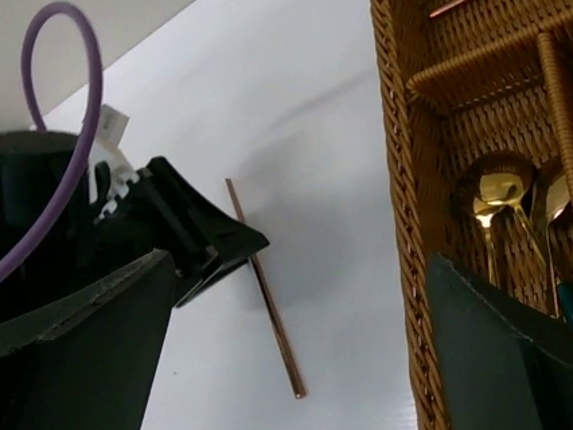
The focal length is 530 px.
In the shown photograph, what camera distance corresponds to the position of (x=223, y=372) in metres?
0.469

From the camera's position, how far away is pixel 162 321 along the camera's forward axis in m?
0.144

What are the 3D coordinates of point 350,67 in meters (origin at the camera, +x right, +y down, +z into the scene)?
(0.057, -0.131, 0.462)

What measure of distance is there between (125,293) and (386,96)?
0.887ft

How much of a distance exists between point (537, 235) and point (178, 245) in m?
0.236

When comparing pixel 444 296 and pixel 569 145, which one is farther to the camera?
pixel 569 145

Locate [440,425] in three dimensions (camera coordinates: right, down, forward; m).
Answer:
(0.080, 0.109, 0.273)

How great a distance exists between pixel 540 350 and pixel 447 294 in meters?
0.048

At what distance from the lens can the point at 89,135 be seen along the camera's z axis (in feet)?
0.980

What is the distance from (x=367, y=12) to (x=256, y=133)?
0.156 metres

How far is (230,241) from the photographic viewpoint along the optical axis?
0.424m

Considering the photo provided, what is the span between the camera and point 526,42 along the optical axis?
0.968 feet

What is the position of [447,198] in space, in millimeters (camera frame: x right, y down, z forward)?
(109, -11, 350)

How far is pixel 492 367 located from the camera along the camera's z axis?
93 mm

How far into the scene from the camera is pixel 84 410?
0.324ft

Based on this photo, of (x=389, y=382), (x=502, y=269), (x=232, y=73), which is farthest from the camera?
(x=232, y=73)

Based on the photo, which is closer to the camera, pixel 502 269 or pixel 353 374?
pixel 502 269

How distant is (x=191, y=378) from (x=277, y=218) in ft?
0.550

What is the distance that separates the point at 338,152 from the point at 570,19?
21.0cm

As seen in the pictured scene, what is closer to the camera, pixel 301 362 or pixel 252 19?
pixel 301 362

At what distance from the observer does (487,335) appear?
3.76 inches

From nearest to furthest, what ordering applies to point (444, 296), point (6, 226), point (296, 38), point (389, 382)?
1. point (444, 296)
2. point (6, 226)
3. point (389, 382)
4. point (296, 38)

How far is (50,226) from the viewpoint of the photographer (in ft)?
0.944
